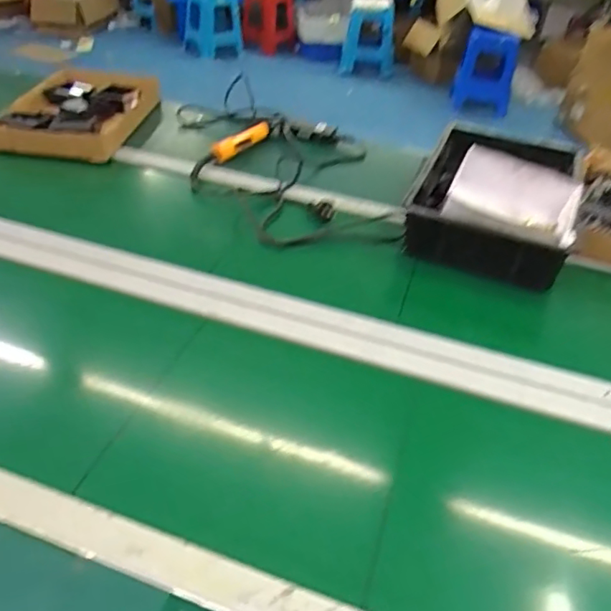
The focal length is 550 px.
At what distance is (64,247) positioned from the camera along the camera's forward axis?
0.871 meters

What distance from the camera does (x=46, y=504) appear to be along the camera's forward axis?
1.760ft

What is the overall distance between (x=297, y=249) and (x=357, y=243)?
10.7 cm

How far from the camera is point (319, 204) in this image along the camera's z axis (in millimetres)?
1010

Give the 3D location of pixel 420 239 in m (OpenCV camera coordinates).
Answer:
(0.193, -0.111, 0.918)

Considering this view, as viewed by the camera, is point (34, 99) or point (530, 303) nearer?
point (530, 303)

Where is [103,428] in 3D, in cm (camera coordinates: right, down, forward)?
(-47.9, 29.0, 130.7)

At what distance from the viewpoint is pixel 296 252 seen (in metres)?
0.977

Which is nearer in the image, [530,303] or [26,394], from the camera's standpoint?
[530,303]

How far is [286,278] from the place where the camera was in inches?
40.64

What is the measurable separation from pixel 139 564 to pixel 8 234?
2.059ft

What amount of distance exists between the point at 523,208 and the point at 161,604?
82.5 centimetres

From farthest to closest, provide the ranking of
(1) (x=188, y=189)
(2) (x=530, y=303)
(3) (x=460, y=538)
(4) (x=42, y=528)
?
(3) (x=460, y=538)
(1) (x=188, y=189)
(2) (x=530, y=303)
(4) (x=42, y=528)

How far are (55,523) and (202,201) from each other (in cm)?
69.5

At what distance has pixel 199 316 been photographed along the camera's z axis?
2.556 feet

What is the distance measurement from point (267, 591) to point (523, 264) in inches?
23.92

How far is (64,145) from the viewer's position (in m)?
1.119

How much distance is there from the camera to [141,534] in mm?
521

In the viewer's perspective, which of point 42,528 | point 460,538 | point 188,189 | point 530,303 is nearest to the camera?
point 42,528

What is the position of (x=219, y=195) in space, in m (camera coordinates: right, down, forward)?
(-0.167, -0.214, 1.047)

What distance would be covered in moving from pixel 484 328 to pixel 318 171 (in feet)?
1.654

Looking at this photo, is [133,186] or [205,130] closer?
[133,186]

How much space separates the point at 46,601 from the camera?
1.562 feet
